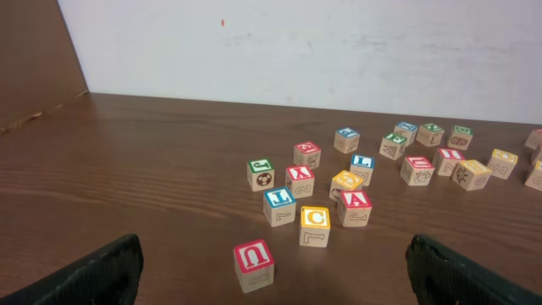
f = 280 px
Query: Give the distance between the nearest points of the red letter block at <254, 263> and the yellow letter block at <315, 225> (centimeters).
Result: about 4.3 cm
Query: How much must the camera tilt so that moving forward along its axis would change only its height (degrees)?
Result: about 58°
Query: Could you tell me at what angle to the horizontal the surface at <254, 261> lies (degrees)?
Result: about 1°
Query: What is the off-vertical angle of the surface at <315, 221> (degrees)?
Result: about 87°
